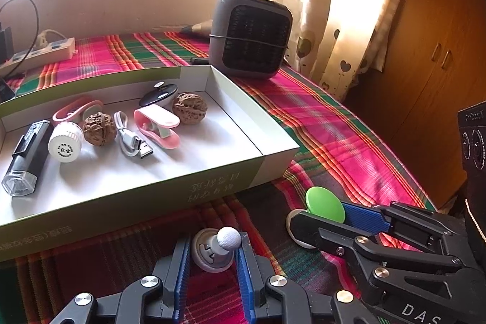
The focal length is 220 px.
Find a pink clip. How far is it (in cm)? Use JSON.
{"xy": [157, 126], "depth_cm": 16.6}
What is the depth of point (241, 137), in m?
0.203
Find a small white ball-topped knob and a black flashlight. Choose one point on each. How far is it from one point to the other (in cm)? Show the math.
Small white ball-topped knob: pixel (229, 237), depth ≈ 10.2 cm
Black flashlight: pixel (24, 158), depth ≈ 11.2 cm
Gap across the image ≈ 14.5 cm
Depth gap = 11.2 − 10.2 = 1.0 cm
Straight-line distance = √(gap across the image² + depth gap²) = √(14.5² + 1.0²) = 14.5 cm
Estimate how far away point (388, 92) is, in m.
0.667
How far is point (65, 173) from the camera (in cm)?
13.7
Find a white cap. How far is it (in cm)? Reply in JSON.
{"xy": [65, 142], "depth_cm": 13.0}
